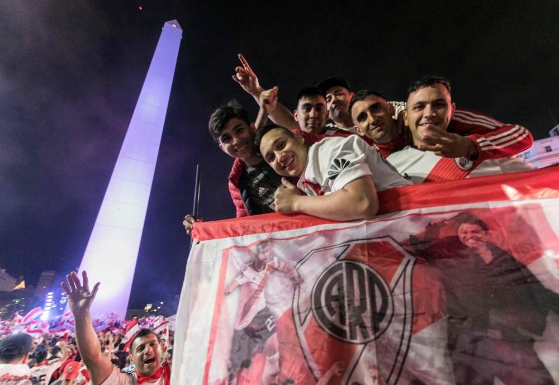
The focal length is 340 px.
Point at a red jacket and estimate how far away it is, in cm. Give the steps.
Position in the image: (479, 133)
Opposite edges: (361, 137), (531, 135)
Size in pixels = sqrt((531 - 361)^2 + (137 - 135)^2) = 170 px
Physical size: about 79.2 cm
Distance from the camera = focal length * physical size / size in pixels = 340 * 79.2 / 170 = 158.4 cm
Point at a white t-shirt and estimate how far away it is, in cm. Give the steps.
Position in the image: (449, 166)
Opposite edges: (387, 159), (532, 168)
Size in pixels = sqrt((532 - 387)^2 + (168 - 159)^2) = 145 px
Physical size: about 70.2 cm
Distance from the camera = focal length * physical size / size in pixels = 340 * 70.2 / 145 = 164.6 cm
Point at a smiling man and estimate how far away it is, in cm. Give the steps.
Position in the image: (326, 174)
Opposite edges: (255, 149), (408, 184)
Size in pixels = sqrt((408 - 255)^2 + (184 - 149)^2) = 157 px
Physical size: about 68.4 cm
Distance from the camera = focal length * physical size / size in pixels = 340 * 68.4 / 157 = 148.1 cm
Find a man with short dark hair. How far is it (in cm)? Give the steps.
Position in the image: (458, 124)
Opposite edges: (353, 118), (532, 143)
Size in pixels = sqrt((532 - 353)^2 + (143 - 118)^2) = 181 px
Physical size: about 92.3 cm
Distance from the camera = focal length * physical size / size in pixels = 340 * 92.3 / 181 = 173.4 cm
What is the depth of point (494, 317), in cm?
108.2
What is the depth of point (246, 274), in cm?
148.6
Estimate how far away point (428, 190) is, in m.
1.336
